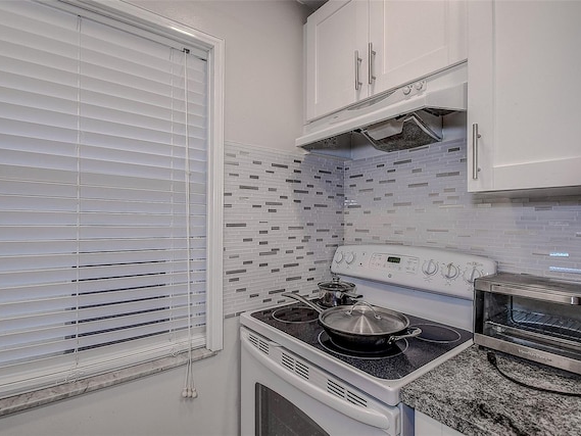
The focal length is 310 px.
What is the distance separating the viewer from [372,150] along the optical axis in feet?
5.30

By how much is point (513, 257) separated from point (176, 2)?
5.25 ft

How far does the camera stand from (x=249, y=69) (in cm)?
143

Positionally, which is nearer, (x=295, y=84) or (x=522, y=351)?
(x=522, y=351)

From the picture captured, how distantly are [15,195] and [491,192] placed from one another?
4.88ft

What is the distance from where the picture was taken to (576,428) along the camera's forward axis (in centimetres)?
58

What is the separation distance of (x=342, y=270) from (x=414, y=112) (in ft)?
2.82

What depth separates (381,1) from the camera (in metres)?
1.20

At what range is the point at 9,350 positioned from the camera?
976mm

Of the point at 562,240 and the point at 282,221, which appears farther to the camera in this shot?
the point at 282,221

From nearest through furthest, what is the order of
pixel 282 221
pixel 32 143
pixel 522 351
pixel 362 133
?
1. pixel 522 351
2. pixel 32 143
3. pixel 362 133
4. pixel 282 221

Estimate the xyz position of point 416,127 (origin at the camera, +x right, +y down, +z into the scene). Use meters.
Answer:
(0.48, -0.35, 1.17)

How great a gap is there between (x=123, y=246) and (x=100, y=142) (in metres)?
0.38

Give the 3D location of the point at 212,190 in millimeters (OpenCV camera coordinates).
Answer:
(-324, -116, 1312)

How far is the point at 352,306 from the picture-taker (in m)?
1.16

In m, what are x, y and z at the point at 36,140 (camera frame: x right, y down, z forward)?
(-0.81, -0.25, 1.02)

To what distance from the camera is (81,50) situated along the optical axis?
1.09 m

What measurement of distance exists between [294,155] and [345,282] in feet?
2.34

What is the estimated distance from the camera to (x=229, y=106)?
1368mm

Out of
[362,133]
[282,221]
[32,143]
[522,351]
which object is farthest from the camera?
[282,221]

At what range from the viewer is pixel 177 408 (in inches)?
48.0

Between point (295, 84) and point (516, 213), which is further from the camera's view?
point (295, 84)

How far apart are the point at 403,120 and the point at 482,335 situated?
77cm
